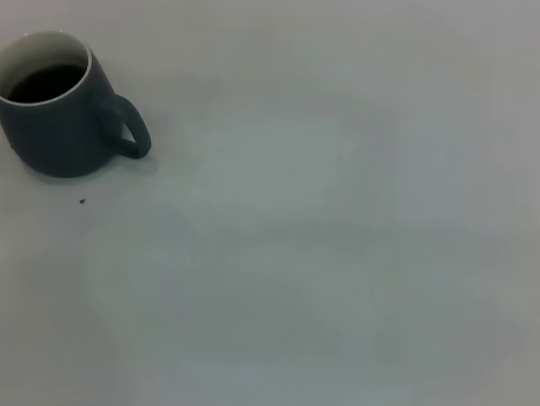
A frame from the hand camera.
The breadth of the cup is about 8.4 cm.
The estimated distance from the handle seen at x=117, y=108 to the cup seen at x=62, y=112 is 3.9 cm.
